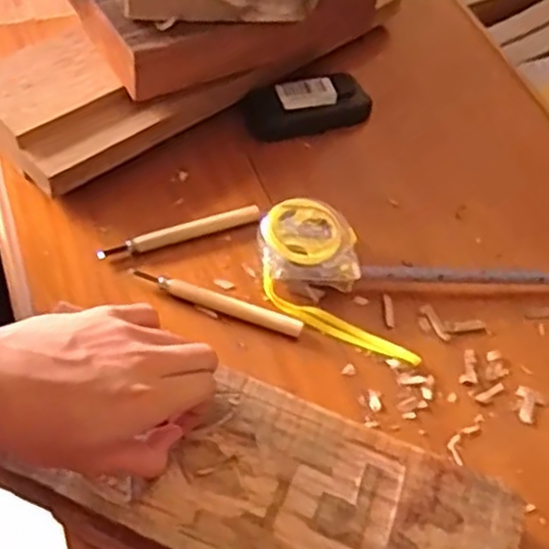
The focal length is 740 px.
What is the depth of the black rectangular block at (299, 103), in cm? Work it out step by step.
Opposite edges: (243, 118), (369, 96)
Actual size ≈ 10.9 cm
Size in pixels = √((369 - 243)² + (118 - 96)²) = 128 px
Distance = focal length · actual size / size in pixels = 740 · 10.9 / 128 = 63.0 cm
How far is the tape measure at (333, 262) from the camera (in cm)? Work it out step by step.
Opposite edges: (301, 197), (386, 359)
Actual size ≈ 13.0 cm
Size in pixels = √((386 - 301)² + (359 - 197)²) = 183 px
Distance = focal length · actual size / size in pixels = 740 · 13.0 / 183 = 52.6 cm
